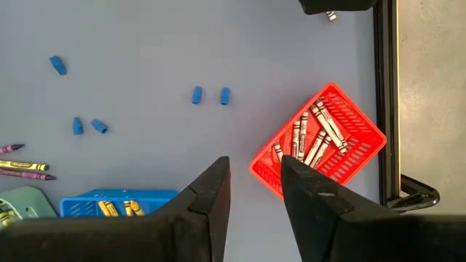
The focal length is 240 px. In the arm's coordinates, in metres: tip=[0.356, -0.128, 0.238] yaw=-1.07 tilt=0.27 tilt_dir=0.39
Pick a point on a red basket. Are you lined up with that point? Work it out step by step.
Red basket: at (340, 166)
Going straight down, the gripper lands at: (234, 127)
Error right in the picture: about 0.149 m
Error up in the picture: about -0.053 m
Picture right, in the arm's axes = (cos(yaw), sin(yaw)) = (cos(-1.07), sin(-1.07)) = (0.480, -0.877)
Picture up, in the arm's axes = (-sin(yaw), cos(yaw)) = (0.877, 0.480)
Move = error right * picture right + error up * picture up = 0.149 * (0.480, -0.877) + (-0.053) * (0.877, 0.480) = (0.025, -0.156) m
Target = tip + move = (0.356, -0.128) + (0.025, -0.156) = (0.381, -0.284) m
Length of the move = sqrt(0.025^2 + (-0.156)^2) = 0.158 m
Lined up (within 0.02 m)? 0.158 >= 0.02, so no
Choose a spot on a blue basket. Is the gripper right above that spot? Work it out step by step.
Blue basket: at (78, 206)
Going straight down, the gripper lands at: (234, 127)
Error right in the picture: about -0.214 m
Error up in the picture: about -0.104 m
Picture right, in the arm's axes = (cos(yaw), sin(yaw)) = (cos(-1.07), sin(-1.07)) = (0.480, -0.877)
Picture up, in the arm's axes = (-sin(yaw), cos(yaw)) = (0.877, 0.480)
Move = error right * picture right + error up * picture up = -0.214 * (0.480, -0.877) + (-0.104) * (0.877, 0.480) = (-0.194, 0.138) m
Target = tip + move = (0.356, -0.128) + (-0.194, 0.138) = (0.162, 0.010) m
Length of the move = sqrt((-0.194)^2 + 0.138^2) = 0.238 m
Lined up (within 0.02 m)? 0.238 >= 0.02, so no
